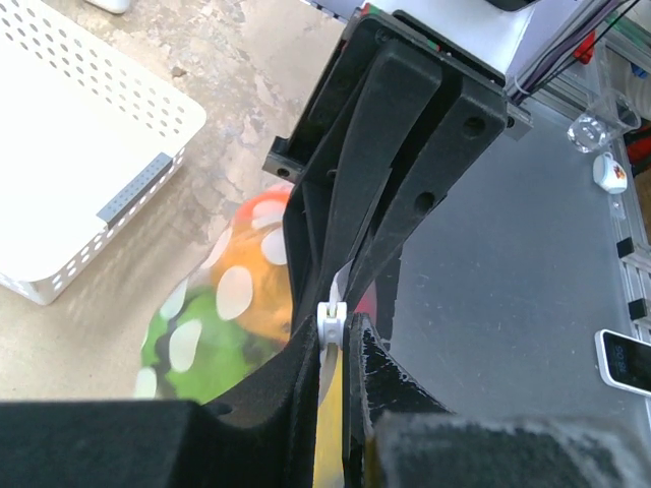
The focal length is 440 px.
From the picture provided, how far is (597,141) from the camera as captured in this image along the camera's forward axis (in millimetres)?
767

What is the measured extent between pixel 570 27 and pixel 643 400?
56.5cm

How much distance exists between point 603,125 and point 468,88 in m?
0.827

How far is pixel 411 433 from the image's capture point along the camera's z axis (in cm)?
3.1

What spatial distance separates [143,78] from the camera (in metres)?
0.412

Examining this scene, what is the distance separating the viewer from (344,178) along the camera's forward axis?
0.157m

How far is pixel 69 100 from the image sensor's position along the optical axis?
1.507 ft

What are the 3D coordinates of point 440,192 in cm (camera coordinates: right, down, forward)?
(4.3, -1.9, 16.1)

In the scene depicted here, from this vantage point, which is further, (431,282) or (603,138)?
(603,138)

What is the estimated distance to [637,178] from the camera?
2.247m

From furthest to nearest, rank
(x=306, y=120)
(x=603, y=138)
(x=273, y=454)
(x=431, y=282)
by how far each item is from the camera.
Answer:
1. (x=603, y=138)
2. (x=431, y=282)
3. (x=306, y=120)
4. (x=273, y=454)

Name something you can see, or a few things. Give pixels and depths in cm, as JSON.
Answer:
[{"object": "zipper", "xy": [331, 321], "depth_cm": 13.4}, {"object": "empty white slotted basket", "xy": [27, 151], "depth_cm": 42.3}]

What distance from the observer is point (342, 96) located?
0.533 feet

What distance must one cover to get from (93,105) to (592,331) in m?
0.675

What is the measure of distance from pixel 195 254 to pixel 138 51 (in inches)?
10.40

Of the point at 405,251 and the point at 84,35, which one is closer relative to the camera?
the point at 84,35

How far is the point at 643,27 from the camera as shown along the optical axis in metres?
1.141

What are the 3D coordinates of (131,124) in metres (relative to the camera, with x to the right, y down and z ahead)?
(-0.196, -0.122, 0.462)
